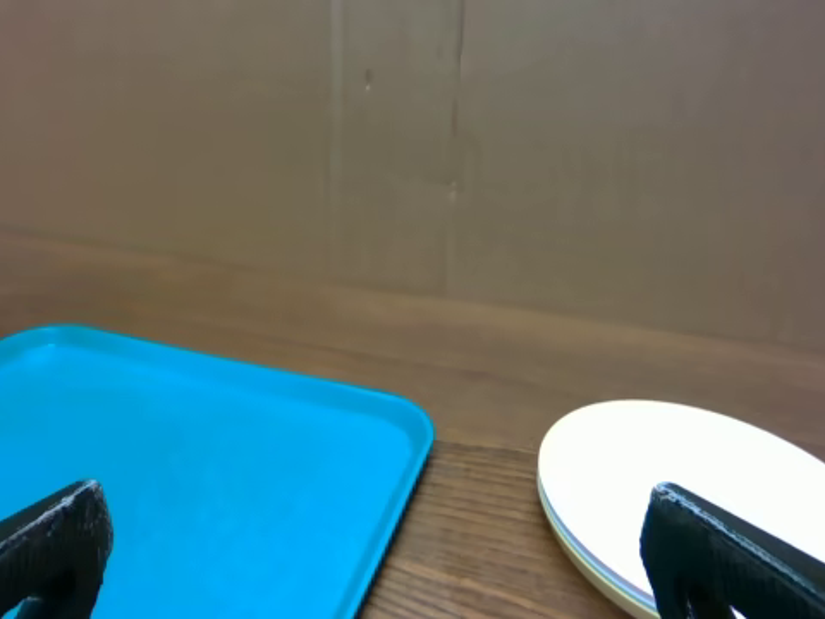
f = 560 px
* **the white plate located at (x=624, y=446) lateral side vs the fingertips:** Right.
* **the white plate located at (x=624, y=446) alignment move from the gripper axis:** 6.9 inches right, 7.0 inches down.
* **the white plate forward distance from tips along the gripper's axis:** 9.5 inches.
